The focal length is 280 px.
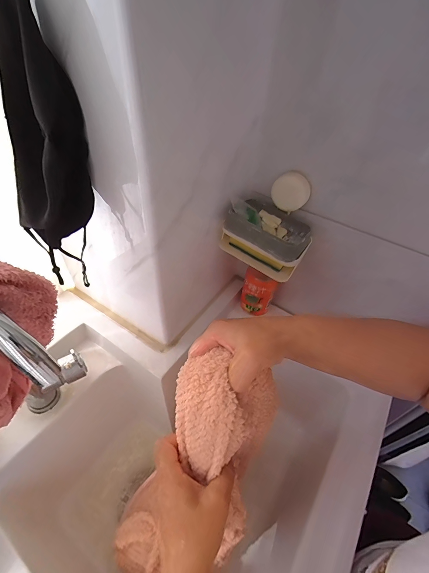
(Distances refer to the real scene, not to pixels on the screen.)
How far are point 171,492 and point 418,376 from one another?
27.8 cm

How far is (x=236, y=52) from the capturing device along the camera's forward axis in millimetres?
429

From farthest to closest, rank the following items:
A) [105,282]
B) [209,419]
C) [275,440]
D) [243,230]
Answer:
[275,440], [105,282], [243,230], [209,419]

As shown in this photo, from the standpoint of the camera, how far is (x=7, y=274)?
22.5cm

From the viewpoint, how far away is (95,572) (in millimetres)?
425

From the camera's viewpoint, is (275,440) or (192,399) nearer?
(192,399)

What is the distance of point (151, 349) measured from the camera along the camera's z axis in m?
0.48

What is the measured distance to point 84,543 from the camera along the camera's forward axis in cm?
44.9

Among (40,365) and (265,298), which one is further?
(265,298)

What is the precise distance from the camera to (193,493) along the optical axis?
0.846ft

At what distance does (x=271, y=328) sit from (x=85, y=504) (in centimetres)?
48.1

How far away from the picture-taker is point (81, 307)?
0.54 metres

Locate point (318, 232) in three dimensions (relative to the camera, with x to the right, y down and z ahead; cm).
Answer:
(16.3, -8.4, 43.8)

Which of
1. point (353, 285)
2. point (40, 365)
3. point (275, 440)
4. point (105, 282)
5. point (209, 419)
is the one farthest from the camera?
point (275, 440)

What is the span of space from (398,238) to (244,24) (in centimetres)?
36.2

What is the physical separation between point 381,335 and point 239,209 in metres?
0.25

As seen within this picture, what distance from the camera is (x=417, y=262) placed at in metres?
0.38

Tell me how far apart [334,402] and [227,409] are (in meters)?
0.33

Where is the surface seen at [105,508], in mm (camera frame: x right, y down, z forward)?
(-190, 386, 487)

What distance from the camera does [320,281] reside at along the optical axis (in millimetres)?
501

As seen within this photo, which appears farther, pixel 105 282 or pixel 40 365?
pixel 105 282

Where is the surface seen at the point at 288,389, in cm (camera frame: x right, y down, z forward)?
(17.1, 23.7, 64.2)

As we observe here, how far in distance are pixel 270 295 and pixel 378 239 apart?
0.20m
